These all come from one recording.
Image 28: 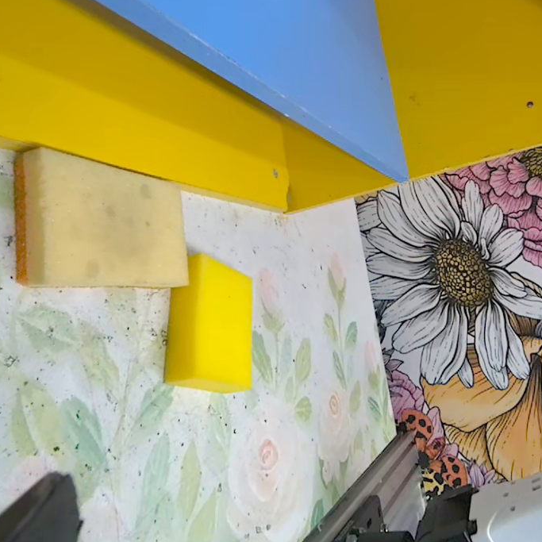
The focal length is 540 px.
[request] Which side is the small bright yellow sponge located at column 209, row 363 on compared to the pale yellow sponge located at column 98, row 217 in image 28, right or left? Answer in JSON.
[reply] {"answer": "right"}
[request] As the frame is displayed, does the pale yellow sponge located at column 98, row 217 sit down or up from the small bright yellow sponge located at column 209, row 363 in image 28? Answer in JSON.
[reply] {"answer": "up"}
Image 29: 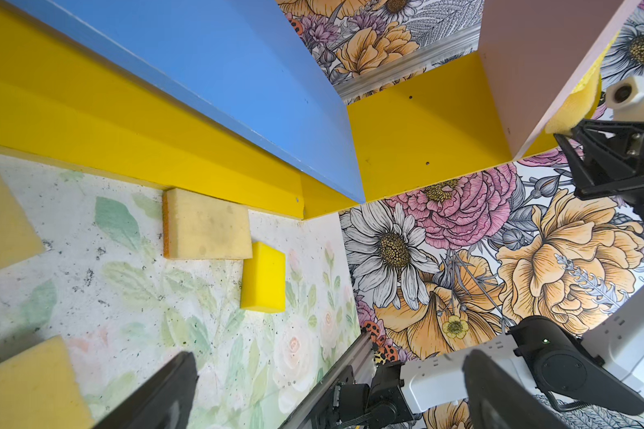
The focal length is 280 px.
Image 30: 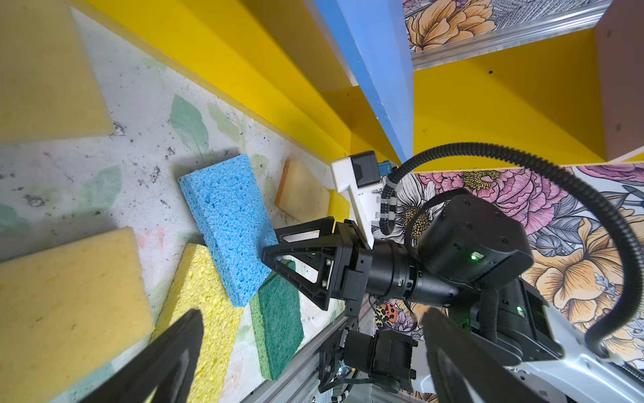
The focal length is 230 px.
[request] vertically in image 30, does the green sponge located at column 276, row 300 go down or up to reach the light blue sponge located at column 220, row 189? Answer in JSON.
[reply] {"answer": "up"}
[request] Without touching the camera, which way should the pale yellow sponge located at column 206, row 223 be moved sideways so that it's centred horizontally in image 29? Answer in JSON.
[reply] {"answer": "right"}
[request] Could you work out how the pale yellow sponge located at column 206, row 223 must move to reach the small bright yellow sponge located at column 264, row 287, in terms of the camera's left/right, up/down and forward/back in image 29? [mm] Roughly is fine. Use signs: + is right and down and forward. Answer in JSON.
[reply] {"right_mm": 50, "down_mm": 86, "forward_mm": 63}
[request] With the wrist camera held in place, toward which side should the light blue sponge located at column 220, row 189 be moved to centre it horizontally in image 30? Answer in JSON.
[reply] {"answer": "right"}
